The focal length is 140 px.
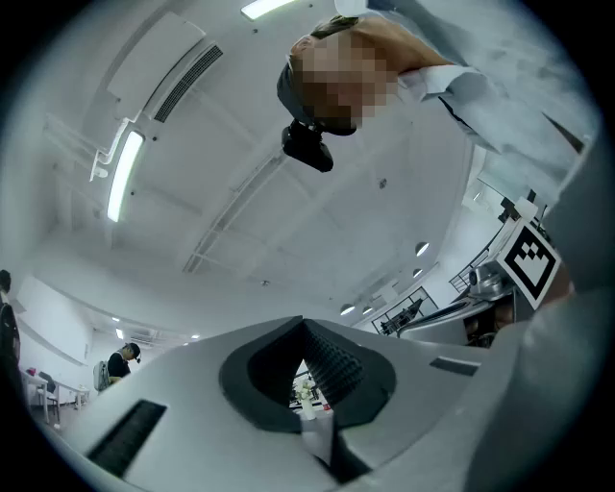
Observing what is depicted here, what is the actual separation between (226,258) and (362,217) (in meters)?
3.277

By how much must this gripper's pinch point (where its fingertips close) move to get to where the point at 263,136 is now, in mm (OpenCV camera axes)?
(-584, -1482, 1493)

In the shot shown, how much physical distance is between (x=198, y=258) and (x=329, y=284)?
409.9cm

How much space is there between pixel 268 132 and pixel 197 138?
91.3 centimetres

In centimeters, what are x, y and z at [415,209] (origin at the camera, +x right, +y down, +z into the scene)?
(332.3, -108.6, 378.6)

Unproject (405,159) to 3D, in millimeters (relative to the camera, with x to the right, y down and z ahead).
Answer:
(2219, -1945, 2648)

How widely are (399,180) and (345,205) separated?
5.171ft

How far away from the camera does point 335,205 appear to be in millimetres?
2913

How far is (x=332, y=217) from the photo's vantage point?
3119 mm

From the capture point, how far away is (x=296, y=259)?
11.924 feet

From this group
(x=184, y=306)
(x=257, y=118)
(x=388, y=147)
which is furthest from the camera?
(x=388, y=147)

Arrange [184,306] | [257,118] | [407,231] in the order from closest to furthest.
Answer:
1. [257,118]
2. [184,306]
3. [407,231]

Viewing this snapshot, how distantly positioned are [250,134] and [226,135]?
0.307 meters

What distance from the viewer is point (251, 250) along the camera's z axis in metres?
2.920

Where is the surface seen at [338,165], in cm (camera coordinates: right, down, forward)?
(55.2, -141.1, 234.7)

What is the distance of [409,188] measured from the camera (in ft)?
10.667

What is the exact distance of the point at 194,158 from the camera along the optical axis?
4.627 feet

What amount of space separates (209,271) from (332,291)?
13.975 ft

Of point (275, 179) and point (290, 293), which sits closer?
point (275, 179)

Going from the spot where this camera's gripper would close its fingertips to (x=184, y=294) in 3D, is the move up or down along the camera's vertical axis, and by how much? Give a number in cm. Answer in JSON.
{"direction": "down", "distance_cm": 86.4}

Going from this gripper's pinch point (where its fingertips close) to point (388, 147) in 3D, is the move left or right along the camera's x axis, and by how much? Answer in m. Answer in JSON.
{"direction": "right", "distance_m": 1.615}

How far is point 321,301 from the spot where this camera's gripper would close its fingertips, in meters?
5.914

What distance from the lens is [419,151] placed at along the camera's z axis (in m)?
2.477

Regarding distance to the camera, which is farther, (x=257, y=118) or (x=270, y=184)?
(x=270, y=184)

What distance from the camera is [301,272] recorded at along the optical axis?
4037 millimetres

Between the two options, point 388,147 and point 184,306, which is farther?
point 388,147

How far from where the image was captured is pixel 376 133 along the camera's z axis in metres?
2.084
